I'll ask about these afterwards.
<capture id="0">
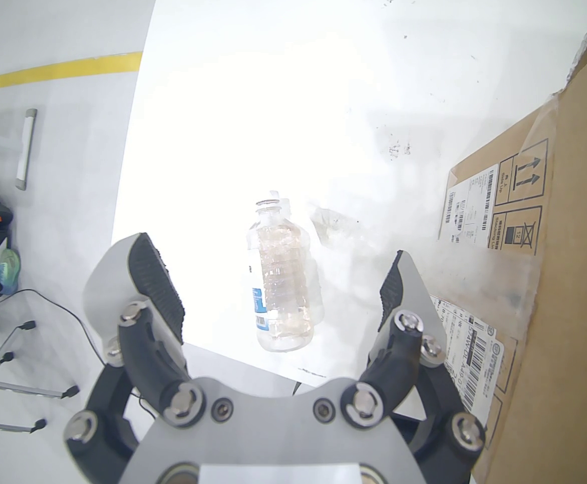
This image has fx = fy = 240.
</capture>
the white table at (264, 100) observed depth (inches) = 12.6
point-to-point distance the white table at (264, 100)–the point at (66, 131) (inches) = 58.4
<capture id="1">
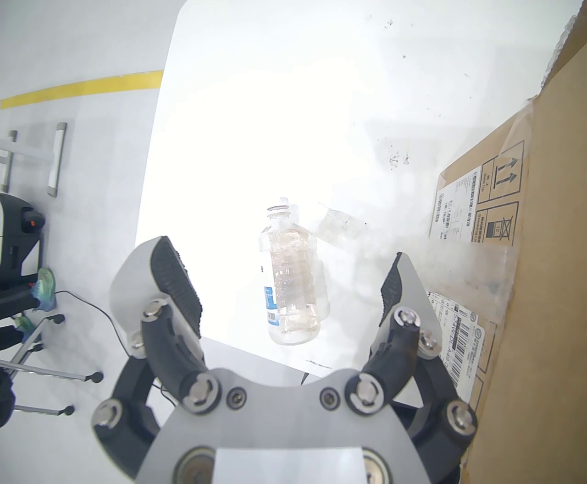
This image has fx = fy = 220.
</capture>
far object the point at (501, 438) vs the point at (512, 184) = point at (512, 184)
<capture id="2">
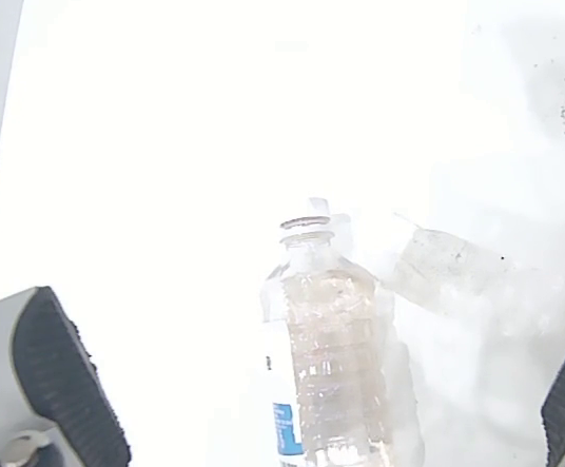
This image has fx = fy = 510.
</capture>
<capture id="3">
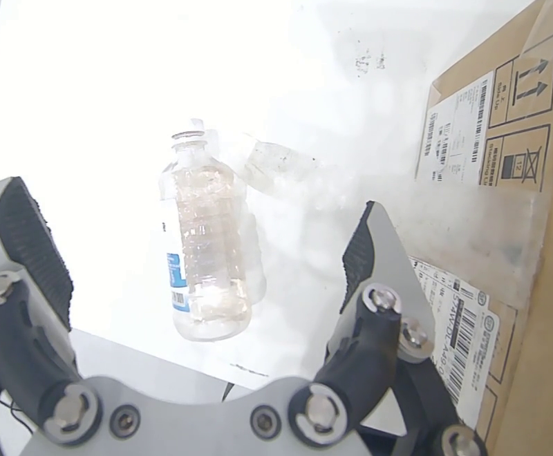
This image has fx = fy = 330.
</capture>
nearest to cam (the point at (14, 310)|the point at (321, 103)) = point at (14, 310)
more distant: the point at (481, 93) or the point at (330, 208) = point at (330, 208)
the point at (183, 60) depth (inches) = 11.6
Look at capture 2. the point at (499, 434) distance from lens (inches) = 10.7
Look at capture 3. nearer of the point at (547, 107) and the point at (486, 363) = point at (547, 107)
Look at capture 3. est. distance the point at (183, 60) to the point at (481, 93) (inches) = 9.4
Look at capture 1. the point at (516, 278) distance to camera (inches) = 4.4
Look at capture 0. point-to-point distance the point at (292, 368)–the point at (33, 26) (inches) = 95.8
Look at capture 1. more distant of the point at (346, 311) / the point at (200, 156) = point at (200, 156)
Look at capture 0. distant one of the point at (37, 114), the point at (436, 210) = point at (37, 114)
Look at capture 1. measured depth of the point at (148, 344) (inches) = 2.9
